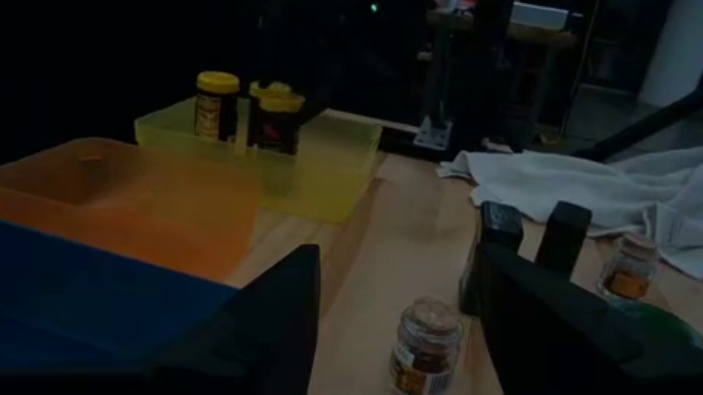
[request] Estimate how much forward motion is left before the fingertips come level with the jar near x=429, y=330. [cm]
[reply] About 15.6 centimetres
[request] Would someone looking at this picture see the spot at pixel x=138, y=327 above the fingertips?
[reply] No
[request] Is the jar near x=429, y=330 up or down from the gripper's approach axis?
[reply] Down
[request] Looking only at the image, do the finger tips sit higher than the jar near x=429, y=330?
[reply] Yes
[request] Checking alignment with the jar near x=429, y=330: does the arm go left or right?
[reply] Right
